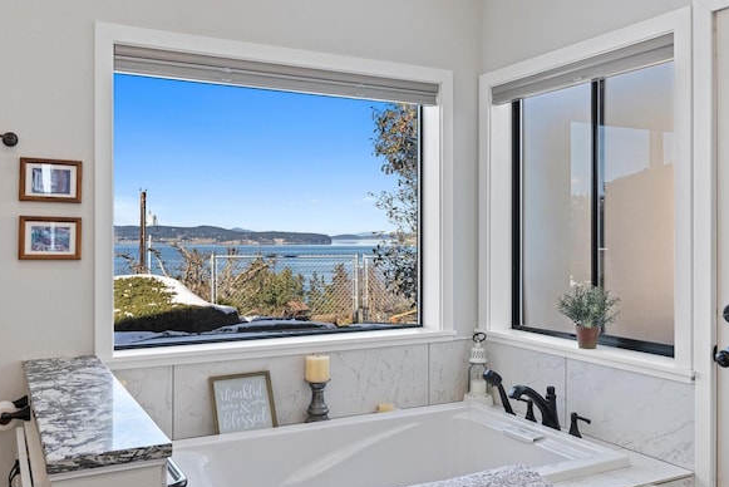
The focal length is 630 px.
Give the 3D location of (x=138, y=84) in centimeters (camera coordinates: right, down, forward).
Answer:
(-97, -68, 269)

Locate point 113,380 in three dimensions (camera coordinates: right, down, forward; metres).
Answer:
(-0.73, 0.40, 1.80)

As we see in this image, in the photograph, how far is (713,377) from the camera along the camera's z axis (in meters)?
2.14

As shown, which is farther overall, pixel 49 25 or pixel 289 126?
pixel 289 126

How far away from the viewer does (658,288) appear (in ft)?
8.22

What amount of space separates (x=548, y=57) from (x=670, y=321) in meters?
1.21

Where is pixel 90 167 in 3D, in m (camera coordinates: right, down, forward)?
(-1.01, -0.28, 2.30)

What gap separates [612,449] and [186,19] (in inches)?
92.4

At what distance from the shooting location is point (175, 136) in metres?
2.80

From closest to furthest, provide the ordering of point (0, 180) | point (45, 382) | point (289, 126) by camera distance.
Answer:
1. point (45, 382)
2. point (0, 180)
3. point (289, 126)

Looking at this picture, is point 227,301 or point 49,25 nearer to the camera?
point 49,25

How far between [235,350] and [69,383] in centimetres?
85

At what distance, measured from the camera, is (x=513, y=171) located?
317cm

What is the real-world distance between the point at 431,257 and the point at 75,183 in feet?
5.46

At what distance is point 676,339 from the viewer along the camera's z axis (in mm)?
2252

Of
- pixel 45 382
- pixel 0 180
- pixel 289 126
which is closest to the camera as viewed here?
pixel 45 382

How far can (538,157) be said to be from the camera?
3068mm

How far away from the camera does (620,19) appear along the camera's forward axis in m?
2.46

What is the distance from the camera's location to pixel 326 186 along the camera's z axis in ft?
10.4

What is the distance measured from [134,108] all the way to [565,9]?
6.19ft

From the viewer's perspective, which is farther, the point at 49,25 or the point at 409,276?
the point at 409,276

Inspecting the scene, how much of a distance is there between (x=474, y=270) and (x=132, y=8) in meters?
1.93

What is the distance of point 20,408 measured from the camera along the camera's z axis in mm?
2102
